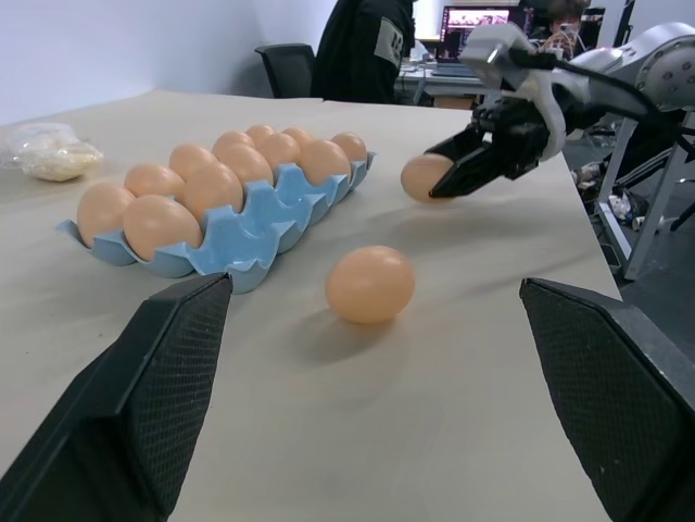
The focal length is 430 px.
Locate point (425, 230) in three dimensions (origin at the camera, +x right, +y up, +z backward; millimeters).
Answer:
(63, 24, -323)

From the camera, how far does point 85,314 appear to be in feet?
0.737

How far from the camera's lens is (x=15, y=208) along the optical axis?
356 mm

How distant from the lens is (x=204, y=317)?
8.5 cm

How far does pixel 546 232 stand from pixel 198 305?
301 mm

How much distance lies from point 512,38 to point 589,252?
6.09 inches

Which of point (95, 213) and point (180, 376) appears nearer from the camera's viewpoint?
point (180, 376)

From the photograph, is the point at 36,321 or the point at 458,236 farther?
the point at 458,236

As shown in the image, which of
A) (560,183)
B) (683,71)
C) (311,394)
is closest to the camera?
(311,394)

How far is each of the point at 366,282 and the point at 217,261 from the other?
91 millimetres

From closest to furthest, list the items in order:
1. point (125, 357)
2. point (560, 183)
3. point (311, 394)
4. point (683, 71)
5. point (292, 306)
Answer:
point (125, 357)
point (311, 394)
point (292, 306)
point (683, 71)
point (560, 183)

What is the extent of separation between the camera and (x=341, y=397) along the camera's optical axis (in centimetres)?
17.6

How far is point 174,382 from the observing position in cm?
7.0

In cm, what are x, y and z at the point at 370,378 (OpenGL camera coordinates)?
(1.3, -5.1, -18.6)

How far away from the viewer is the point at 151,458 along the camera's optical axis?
0.205 feet

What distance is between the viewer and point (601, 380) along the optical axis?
0.235 feet

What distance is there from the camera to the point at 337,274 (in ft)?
0.712

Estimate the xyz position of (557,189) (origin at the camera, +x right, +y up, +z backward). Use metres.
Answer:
(0.203, 0.068, -0.398)

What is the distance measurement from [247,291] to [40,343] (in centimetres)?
10.1

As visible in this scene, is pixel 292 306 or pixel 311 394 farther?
pixel 292 306

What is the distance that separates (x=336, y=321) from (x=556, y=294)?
144 mm

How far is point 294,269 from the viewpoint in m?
0.271

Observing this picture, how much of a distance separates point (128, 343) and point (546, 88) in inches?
12.75
